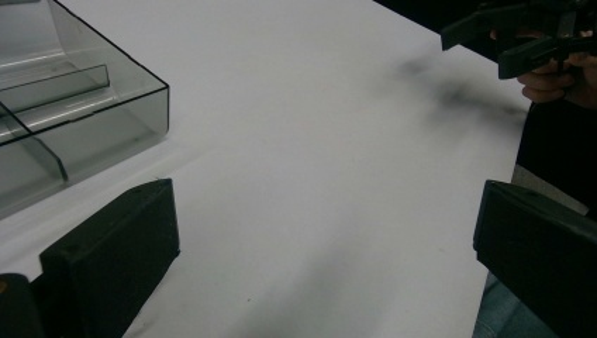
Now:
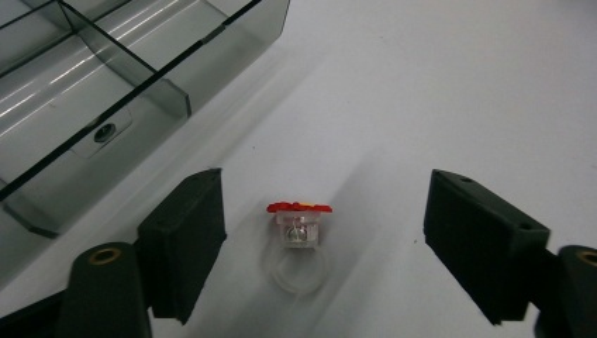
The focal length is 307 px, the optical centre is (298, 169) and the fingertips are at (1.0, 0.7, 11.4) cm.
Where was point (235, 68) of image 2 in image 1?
[124, 149]
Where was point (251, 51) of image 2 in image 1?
[143, 139]
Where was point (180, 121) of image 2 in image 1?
[58, 182]
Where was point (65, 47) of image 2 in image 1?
out of view
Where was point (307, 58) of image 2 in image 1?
[196, 149]
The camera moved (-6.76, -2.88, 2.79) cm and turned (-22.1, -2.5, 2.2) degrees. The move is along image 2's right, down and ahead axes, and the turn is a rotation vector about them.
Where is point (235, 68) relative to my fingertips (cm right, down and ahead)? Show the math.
Match in image 1: (124, 149)
Lens distortion: small
Corrected for the turn = (124, 149) rotated by (22.1, 2.5, -2.2) degrees = (122, 30)
Disparity in x = 122 - 235 = -113 px
Pixels from centre = 122 - 298 = -176 px
Depth = (focal length * move right - pixels from centre * move ahead) / disparity = (307 * (-6.76) - (-176) * 2.79) / (-113) = (-2075.32 - (-491.04)) / (-113) = -1584.28 / (-113) = 14.0 cm
Right of the camera = (x - centre x) * depth / focal length = (235 - 298) * 14.0 / 307 = -2.9 cm
Down from the camera = (y - centre y) * depth / focal length = (68 - 169) * 14.0 / 307 = -4.6 cm
From the fingertips = (right, down, depth) - fingertips = (-2.9, -4.6, 14.0) - (1.0, 0.7, 11.4) = (-3.9, -5.3, 2.6) cm
Between the fingers? no
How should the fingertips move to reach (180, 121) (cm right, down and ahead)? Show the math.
Match in image 1: (58, 182)
Lens distortion: small
Corrected for the turn = (58, 182) rotated by (22.1, 2.5, -2.2) degrees = (65, 70)
Disparity in x = 65 - 180 = -115 px
Pixels from centre = 65 - 298 = -233 px
Depth = (focal length * move right - pixels from centre * move ahead) / disparity = (307 * (-6.76) - (-233) * 2.79) / (-115) = (-2075.32 - (-650.07)) / (-115) = -1425.25 / (-115) = 12.4 cm
Right of the camera = (x - centre x) * depth / focal length = (180 - 298) * 12.4 / 307 = -4.8 cm
Down from the camera = (y - centre y) * depth / focal length = (121 - 169) * 12.4 / 307 = -1.9 cm
From the fingertips = (right, down, depth) - fingertips = (-4.8, -1.9, 12.4) - (1.0, 0.7, 11.4) = (-5.8, -2.6, 1.0) cm
Between the fingers? no
